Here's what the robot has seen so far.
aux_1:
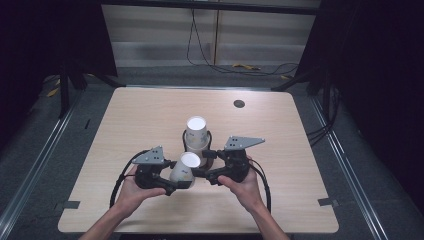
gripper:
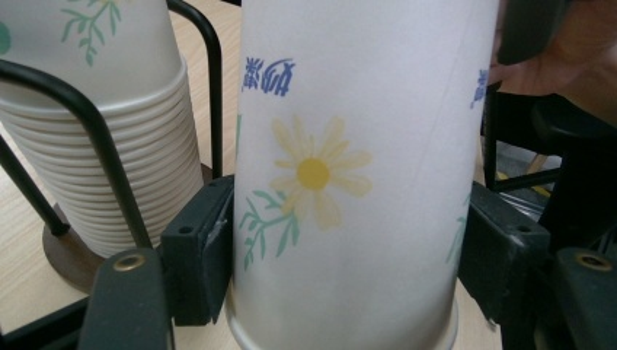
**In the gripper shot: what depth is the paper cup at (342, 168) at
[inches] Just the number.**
2.2

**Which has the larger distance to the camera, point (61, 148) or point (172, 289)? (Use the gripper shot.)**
point (61, 148)

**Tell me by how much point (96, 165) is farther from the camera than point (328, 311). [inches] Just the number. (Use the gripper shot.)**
2.4

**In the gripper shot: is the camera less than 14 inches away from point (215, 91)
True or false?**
True

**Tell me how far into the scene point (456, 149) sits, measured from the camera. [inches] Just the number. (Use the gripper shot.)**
2.3

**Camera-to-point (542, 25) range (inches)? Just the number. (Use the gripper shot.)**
2.8

